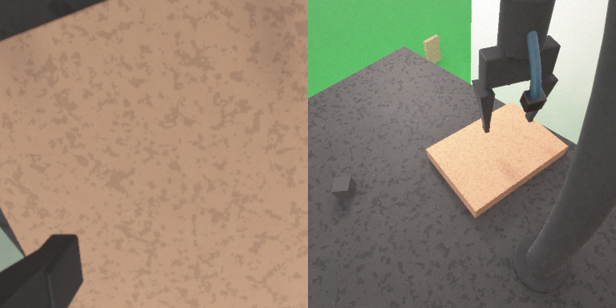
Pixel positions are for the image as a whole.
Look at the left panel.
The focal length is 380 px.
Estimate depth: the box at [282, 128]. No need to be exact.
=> 0.16m
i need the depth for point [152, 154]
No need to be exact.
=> 0.17m
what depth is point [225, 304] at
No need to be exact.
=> 0.19m
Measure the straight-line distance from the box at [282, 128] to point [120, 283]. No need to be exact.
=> 0.11m
